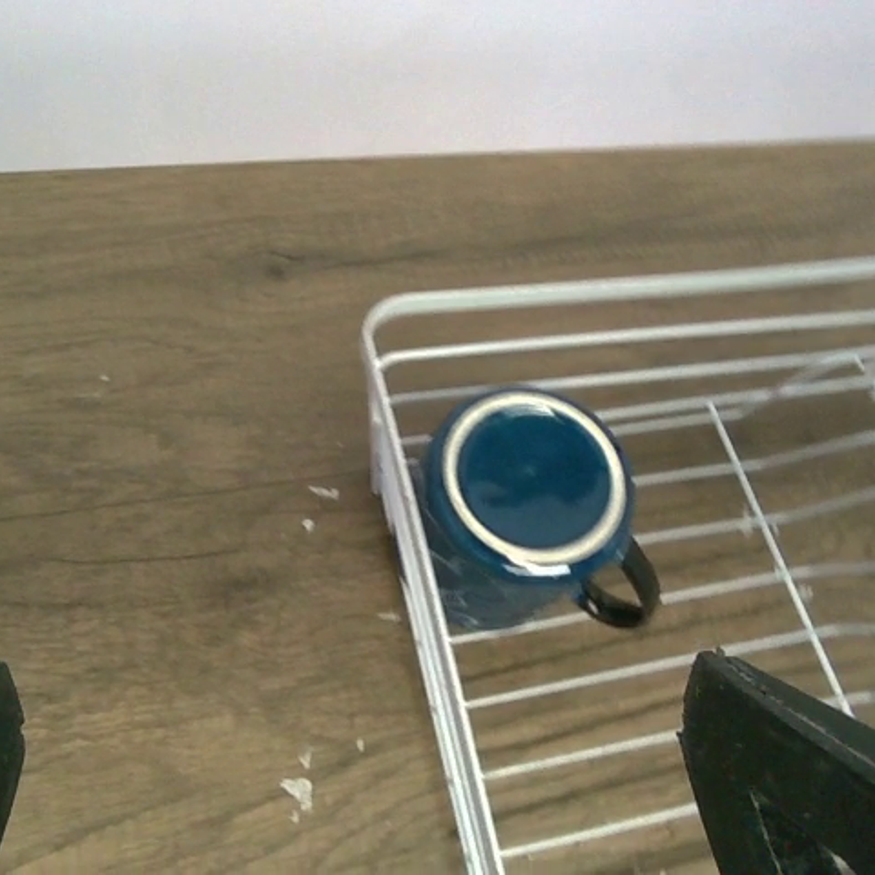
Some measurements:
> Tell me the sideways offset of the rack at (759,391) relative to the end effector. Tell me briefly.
Roughly 25.0 cm right.
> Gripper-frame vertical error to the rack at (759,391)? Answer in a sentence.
Move the gripper 8.1 cm down.
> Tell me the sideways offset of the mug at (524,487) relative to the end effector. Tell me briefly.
Roughly 6.7 cm right.
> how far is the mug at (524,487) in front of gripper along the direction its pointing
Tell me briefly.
17.0 cm from the fingertips.
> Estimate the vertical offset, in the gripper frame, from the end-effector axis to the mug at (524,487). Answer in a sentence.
Move the gripper 5.9 cm down.
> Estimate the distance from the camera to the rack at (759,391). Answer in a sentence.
The depth is 43.1 cm.
